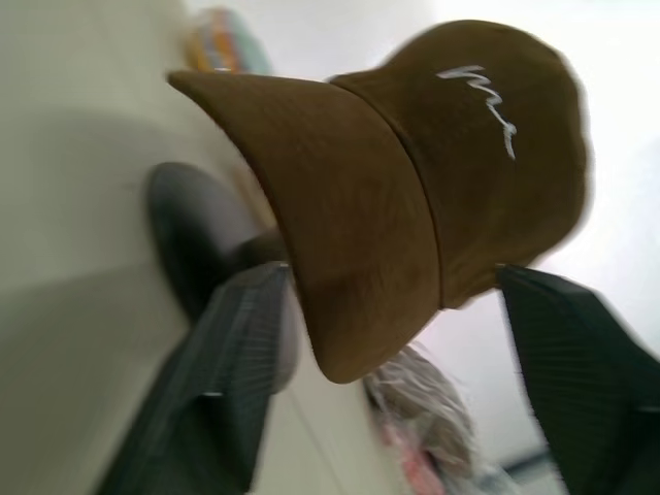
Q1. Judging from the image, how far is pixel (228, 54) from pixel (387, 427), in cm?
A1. roughly 43.2 centimeters

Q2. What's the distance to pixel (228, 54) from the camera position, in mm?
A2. roughly 380 millimeters

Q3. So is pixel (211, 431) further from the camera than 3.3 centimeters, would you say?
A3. yes

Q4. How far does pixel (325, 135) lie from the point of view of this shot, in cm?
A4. roughly 12.7 centimeters

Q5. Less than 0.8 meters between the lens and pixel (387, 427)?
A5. yes

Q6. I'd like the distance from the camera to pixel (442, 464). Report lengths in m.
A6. roughly 0.506 meters

